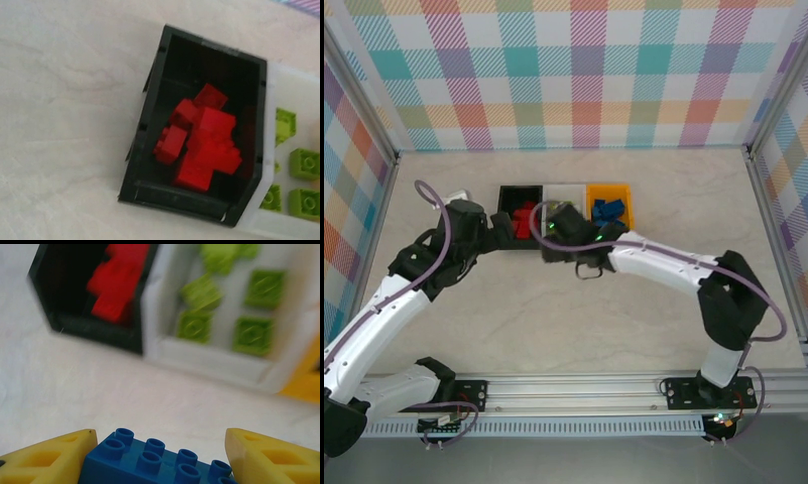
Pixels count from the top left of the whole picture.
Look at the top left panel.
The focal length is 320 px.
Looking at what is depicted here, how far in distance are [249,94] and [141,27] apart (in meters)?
0.176

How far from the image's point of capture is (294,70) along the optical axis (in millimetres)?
356

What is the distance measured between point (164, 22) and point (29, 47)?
0.178 meters

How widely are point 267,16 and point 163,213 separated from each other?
0.359m

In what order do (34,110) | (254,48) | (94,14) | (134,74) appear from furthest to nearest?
1. (254,48)
2. (94,14)
3. (134,74)
4. (34,110)

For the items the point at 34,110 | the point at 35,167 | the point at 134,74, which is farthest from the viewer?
the point at 134,74

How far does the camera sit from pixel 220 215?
0.302m

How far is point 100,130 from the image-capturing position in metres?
0.353

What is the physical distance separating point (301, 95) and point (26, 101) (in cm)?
31.4

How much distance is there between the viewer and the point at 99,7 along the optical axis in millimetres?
431

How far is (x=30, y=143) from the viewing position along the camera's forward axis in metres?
0.328

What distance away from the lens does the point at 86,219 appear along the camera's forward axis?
306 mm

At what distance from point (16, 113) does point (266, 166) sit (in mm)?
259

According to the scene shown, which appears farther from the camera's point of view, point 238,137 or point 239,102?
point 239,102

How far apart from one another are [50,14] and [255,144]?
293 millimetres

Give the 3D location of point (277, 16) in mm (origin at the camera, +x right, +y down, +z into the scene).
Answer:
(188, -164, 513)

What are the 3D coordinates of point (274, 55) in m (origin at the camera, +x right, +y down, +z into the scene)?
(0.171, -0.095, 0.473)

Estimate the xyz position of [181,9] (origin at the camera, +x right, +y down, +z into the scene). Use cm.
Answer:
(3.2, -15.7, 46.7)

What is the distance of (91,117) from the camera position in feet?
1.174

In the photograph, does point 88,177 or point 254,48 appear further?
point 254,48

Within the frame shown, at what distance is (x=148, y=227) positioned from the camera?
31.7 cm

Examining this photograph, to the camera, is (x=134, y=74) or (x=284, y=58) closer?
(x=134, y=74)

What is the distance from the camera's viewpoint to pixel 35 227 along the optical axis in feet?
0.961
